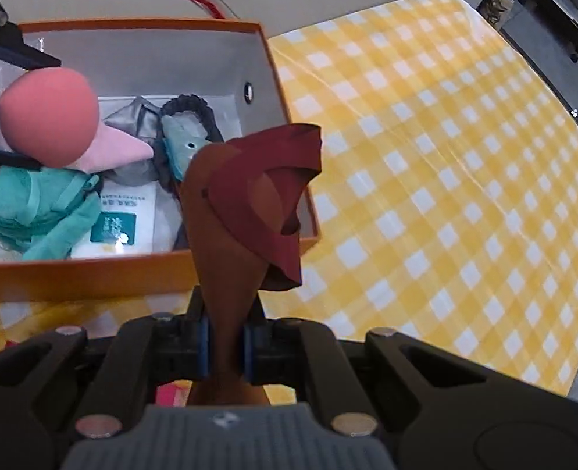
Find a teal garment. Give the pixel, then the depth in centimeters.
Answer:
(34,207), 29.6 centimeters

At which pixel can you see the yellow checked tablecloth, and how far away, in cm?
(438,166), 54.3 cm

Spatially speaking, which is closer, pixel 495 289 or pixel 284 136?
pixel 284 136

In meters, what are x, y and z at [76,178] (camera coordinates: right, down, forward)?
(-0.173, -0.045, 0.323)

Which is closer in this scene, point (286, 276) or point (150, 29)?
point (286, 276)

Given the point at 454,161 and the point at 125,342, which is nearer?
the point at 125,342

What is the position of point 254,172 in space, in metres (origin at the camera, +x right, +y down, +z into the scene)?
(-0.009, -0.017, 0.118)

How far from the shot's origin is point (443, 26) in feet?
2.227

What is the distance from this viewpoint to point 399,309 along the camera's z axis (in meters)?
0.448

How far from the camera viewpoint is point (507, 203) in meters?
0.568

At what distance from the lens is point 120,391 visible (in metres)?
0.065

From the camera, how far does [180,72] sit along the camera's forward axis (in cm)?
40.7

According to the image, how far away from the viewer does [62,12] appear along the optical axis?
1.408 ft

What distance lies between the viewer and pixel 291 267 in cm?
12.6

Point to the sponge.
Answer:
(49,123)

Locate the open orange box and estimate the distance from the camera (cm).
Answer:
(49, 280), 26.5 cm

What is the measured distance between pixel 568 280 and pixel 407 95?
378 mm

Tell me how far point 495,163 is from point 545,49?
5.579 feet

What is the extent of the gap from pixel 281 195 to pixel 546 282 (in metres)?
0.576

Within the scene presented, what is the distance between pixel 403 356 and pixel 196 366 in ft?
0.151

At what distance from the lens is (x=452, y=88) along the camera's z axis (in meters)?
0.616
